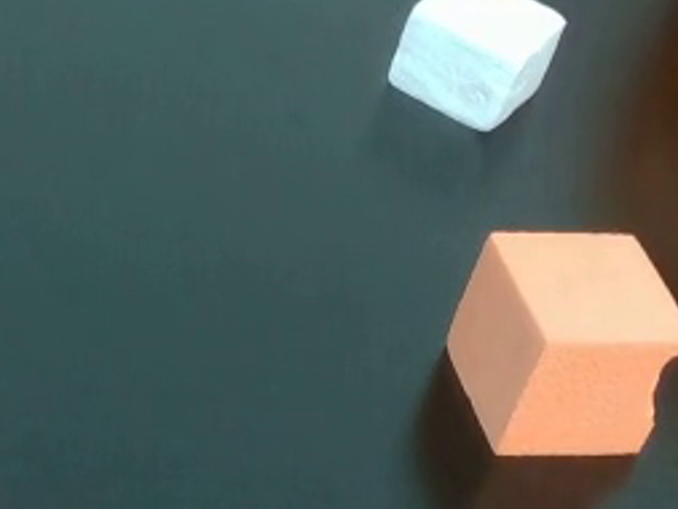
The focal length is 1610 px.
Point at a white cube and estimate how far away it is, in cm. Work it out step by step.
Position in the image: (478, 46)
Endpoints: (408, 16), (540, 82)
Apparent span = √((540 - 408)² + (82 - 16)²) = 148 px
True span ≈ 4.4 cm
Depth = focal length · true span / apparent span = 1610 · 4.4 / 148 = 47.9 cm
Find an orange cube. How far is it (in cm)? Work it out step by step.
Position in the image: (564, 344)
Endpoints: (572, 234), (572, 456)
Apparent span = 456 - 234 = 222 px
True span ≈ 5.1 cm
Depth = focal length · true span / apparent span = 1610 · 5.1 / 222 = 37.0 cm
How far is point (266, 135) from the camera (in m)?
0.453
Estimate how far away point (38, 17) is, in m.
0.484
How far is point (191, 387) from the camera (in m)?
0.371
